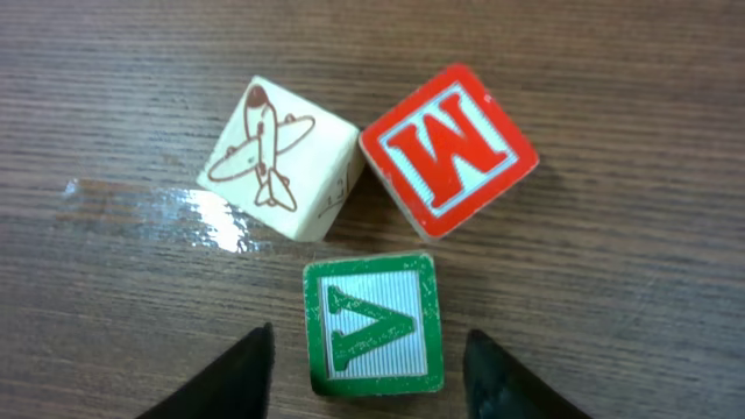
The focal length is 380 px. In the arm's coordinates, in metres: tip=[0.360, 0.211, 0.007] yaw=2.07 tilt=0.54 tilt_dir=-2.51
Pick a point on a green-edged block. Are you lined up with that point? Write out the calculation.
Green-edged block: at (370, 295)
Spot straight below the gripper: (368, 347)
Gap right in the picture ≈ 0.001 m
Gap up in the picture ≈ 0.015 m
Picture right, in the arm's axes = (cos(yaw), sin(yaw)) = (cos(2.07), sin(2.07)) = (-0.479, 0.878)
Picture up, in the arm's axes = (-sin(yaw), cos(yaw)) = (-0.878, -0.479)
Move = gap right * picture right + gap up * picture up = 0.001 * (-0.479, 0.878) + 0.015 * (-0.878, -0.479) = (-0.014, -0.006) m
Goal = tip + move = (0.360, 0.211) + (-0.014, -0.006) = (0.346, 0.205) m
Distance to move = sqrt((-0.014)^2 + (-0.006)^2) = 0.015 m
Lined up (within 0.02 m)? 0.015 < 0.02, so yes
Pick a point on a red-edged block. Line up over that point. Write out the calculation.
Red-edged block: at (446, 147)
Spot straight below the gripper: (368, 347)
Gap right in the picture ≈ 0.018 m
Gap up in the picture ≈ 0.048 m
Picture right, in the arm's axes = (cos(yaw), sin(yaw)) = (cos(2.07), sin(2.07)) = (-0.479, 0.878)
Picture up, in the arm's axes = (-sin(yaw), cos(yaw)) = (-0.878, -0.479)
Move = gap right * picture right + gap up * picture up = 0.018 * (-0.479, 0.878) + 0.048 * (-0.878, -0.479) = (-0.051, -0.007) m
Goal = tip + move = (0.360, 0.211) + (-0.051, -0.007) = (0.309, 0.204) m
Distance to move = sqrt((-0.051)^2 + (-0.007)^2) = 0.051 m
Lined up before the move (within 0.02 m)? 0.051 >= 0.02, so no
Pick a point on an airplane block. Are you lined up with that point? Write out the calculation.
Airplane block: at (285, 163)
Spot straight below the gripper: (368, 347)
Gap right in the picture ≈ -0.019 m
Gap up in the picture ≈ 0.045 m
Picture right, in the arm's axes = (cos(yaw), sin(yaw)) = (cos(2.07), sin(2.07)) = (-0.479, 0.878)
Picture up, in the arm's axes = (-sin(yaw), cos(yaw)) = (-0.878, -0.479)
Move = gap right * picture right + gap up * picture up = -0.019 * (-0.479, 0.878) + 0.045 * (-0.878, -0.479) = (-0.030, -0.038) m
Goal = tip + move = (0.360, 0.211) + (-0.030, -0.038) = (0.330, 0.173) m
Distance to move = sqrt((-0.030)^2 + (-0.038)^2) = 0.048 m
Lined up (within 0.02 m)? 0.048 >= 0.02, so no
